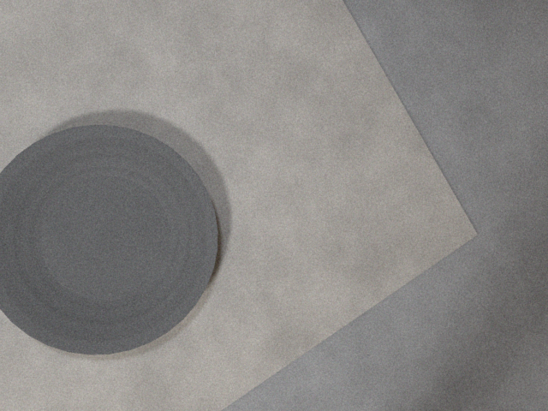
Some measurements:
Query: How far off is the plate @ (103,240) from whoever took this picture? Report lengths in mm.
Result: 430 mm
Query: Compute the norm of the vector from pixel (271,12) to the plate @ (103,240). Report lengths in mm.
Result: 284 mm
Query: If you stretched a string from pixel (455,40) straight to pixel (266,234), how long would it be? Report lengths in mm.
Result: 299 mm
